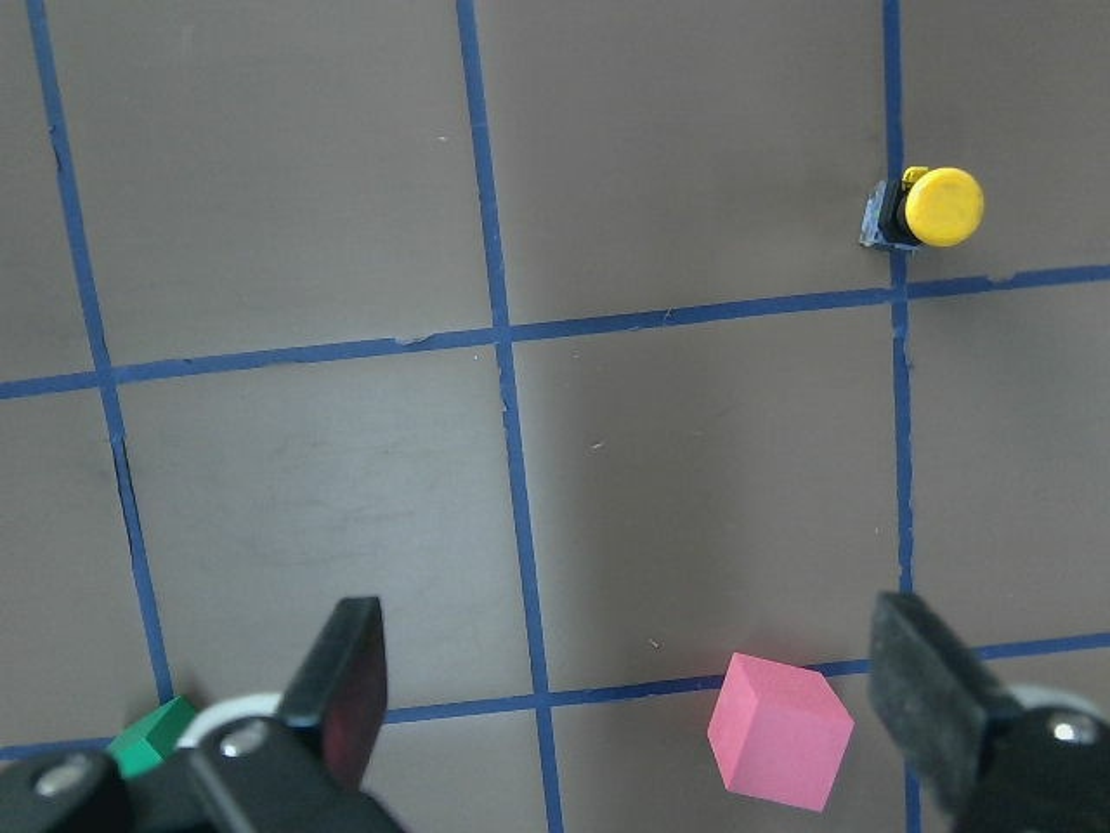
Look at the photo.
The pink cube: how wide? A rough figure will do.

Probably around 8 centimeters.

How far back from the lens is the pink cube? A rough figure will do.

I'd estimate 46 centimeters.

